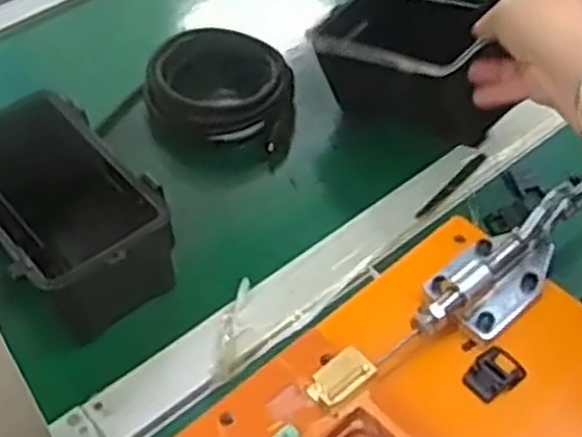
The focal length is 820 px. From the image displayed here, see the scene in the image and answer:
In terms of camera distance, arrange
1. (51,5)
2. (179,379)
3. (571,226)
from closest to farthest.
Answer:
(179,379)
(571,226)
(51,5)

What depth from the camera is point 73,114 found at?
1.963 ft

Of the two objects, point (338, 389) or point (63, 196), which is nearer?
point (338, 389)

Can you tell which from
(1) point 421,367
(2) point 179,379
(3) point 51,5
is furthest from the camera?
(3) point 51,5

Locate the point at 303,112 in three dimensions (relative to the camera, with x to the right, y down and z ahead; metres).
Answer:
(0.012, -0.095, 0.731)

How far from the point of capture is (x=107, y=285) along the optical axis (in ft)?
1.814

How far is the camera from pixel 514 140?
666mm

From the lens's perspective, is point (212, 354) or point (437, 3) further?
point (437, 3)

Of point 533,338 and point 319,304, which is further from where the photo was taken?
point 319,304

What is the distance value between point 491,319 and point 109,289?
0.254m

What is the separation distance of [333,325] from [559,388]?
14.0 cm

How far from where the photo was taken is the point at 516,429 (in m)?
0.428

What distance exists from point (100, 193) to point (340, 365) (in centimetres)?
25.7

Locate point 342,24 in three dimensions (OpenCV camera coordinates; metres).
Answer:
(0.044, -0.166, 0.699)

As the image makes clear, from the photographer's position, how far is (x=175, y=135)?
0.698 meters

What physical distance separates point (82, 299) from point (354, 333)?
0.606 ft

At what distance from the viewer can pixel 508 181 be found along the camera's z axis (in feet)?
2.112

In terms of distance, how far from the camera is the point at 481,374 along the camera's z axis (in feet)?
1.465

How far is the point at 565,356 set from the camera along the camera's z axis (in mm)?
456

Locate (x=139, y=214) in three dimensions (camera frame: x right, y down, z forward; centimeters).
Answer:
(-11.0, -0.3, 59.5)

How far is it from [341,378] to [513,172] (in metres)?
0.300

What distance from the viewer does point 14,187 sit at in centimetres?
58.2

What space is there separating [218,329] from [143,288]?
59 millimetres
